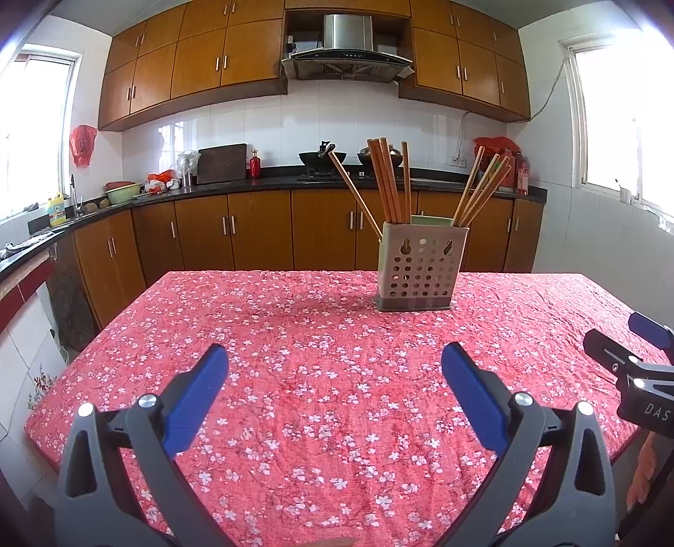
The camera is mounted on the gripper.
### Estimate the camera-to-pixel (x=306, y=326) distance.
It's about 36.7 centimetres away.

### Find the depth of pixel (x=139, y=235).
The camera is 140.1 centimetres from pixel (x=139, y=235).

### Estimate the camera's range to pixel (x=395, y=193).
Roughly 31.3 centimetres from the viewpoint.

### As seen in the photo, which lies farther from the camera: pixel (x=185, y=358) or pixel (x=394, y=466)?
Pixel (x=185, y=358), it's more distant.

